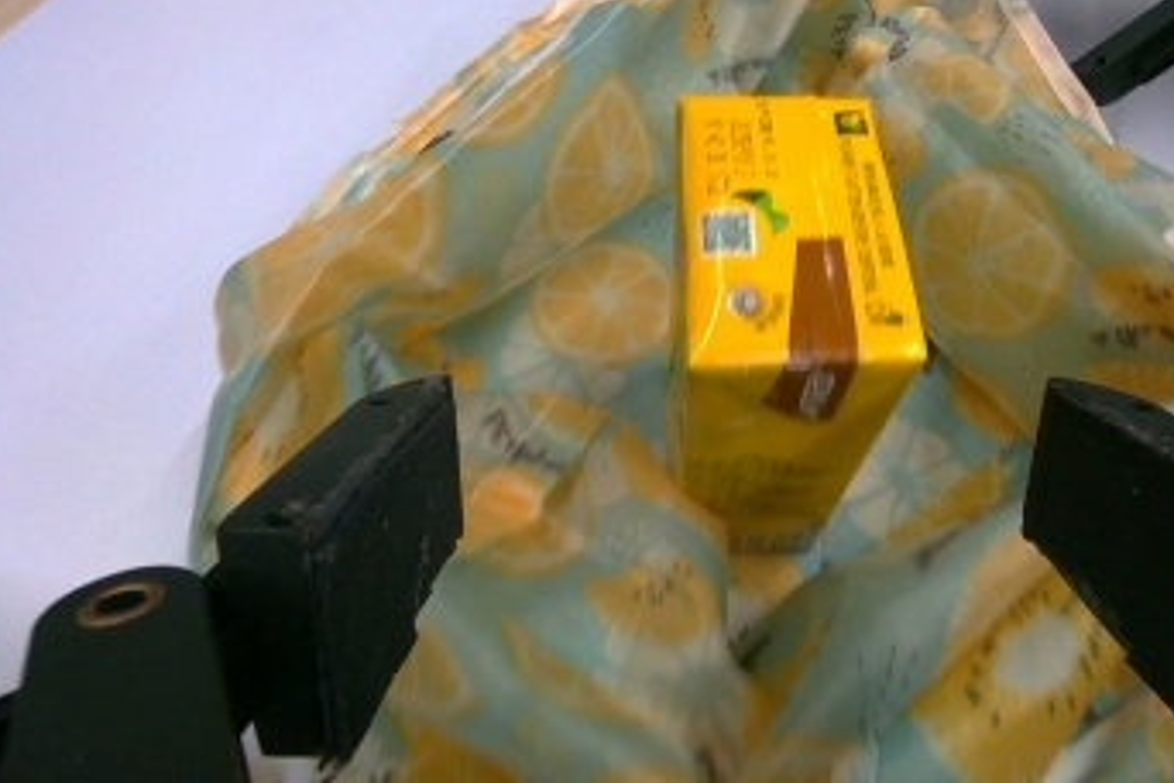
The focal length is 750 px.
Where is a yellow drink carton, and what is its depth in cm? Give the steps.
Pixel: (798, 355)
Edges: (678, 320), (921, 331)
Size in pixels = √((921 − 678)² + (331 − 320)²) = 243 px
Real size ≈ 4.0 cm
Distance = focal length × real size ÷ size in pixels = 750 × 4.0 ÷ 243 = 12.3 cm
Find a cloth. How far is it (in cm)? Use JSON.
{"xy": [633, 654], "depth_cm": 13.8}
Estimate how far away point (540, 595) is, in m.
0.141
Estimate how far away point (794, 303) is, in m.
0.125
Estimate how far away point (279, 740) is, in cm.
6.6
